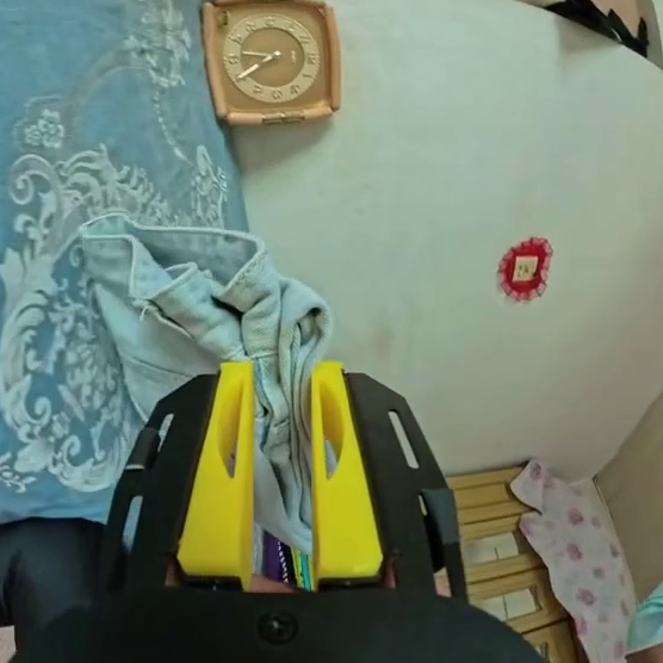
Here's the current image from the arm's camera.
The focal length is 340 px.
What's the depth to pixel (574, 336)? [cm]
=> Its depth is about 144.6 cm.
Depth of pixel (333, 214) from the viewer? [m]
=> 1.110 m, roughly.
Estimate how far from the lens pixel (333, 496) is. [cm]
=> Roughly 7.1 cm from the viewpoint.
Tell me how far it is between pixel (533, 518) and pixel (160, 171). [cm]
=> Roughly 245.1 cm.
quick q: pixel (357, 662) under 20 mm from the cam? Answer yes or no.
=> no
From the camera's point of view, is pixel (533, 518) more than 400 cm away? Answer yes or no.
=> no
